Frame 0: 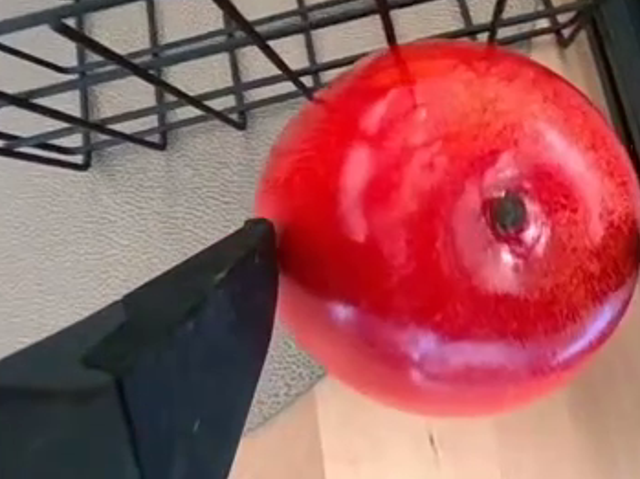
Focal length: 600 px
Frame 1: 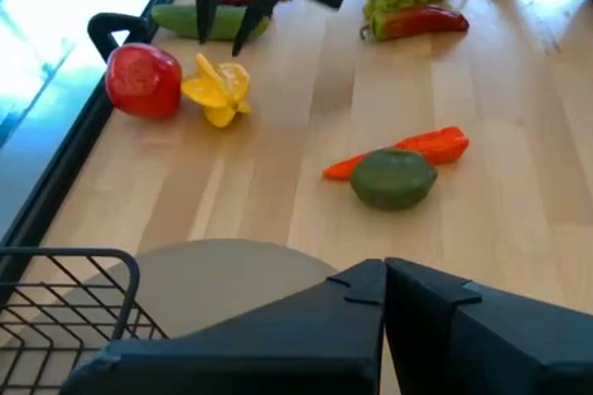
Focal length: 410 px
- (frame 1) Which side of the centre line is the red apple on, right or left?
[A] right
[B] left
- B
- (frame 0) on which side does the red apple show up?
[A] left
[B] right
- B
